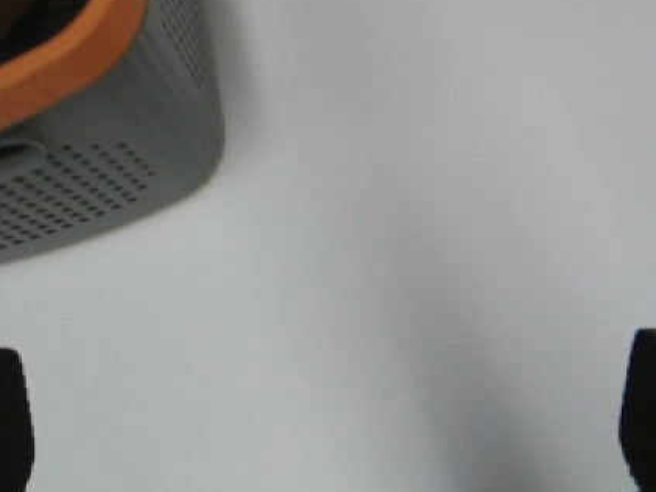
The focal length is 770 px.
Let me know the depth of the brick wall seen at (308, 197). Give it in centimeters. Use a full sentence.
This image doesn't seem to have a brick wall in it.
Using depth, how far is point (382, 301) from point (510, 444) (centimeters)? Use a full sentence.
The 3D distance between point (382, 301) and point (510, 444) comes to 10 centimeters.
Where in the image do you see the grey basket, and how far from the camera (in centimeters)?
(56, 195), 41 centimeters
